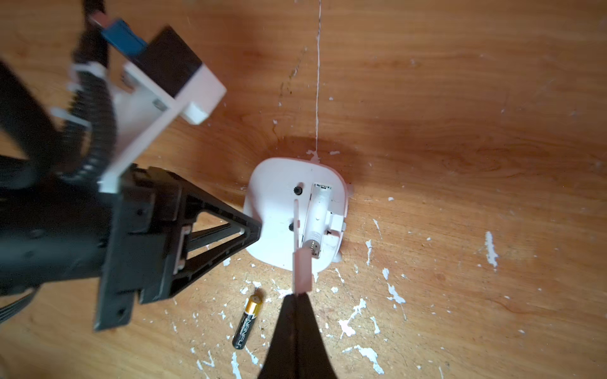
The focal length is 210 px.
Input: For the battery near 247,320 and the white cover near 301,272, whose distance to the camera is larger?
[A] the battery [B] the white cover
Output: A
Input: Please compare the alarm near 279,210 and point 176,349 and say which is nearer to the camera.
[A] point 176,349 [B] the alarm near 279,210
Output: B
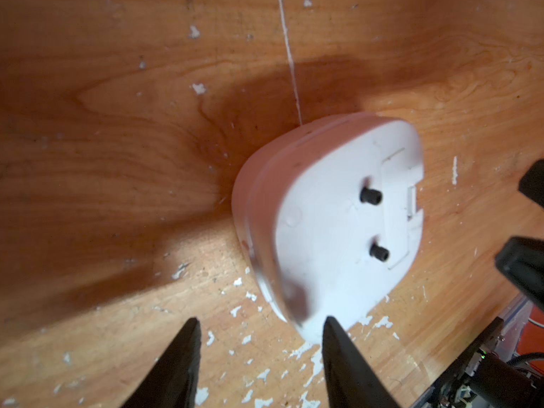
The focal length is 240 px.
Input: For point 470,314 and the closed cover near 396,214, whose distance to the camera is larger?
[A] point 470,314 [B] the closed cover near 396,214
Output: A
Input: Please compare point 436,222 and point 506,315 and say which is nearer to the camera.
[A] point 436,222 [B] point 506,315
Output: A
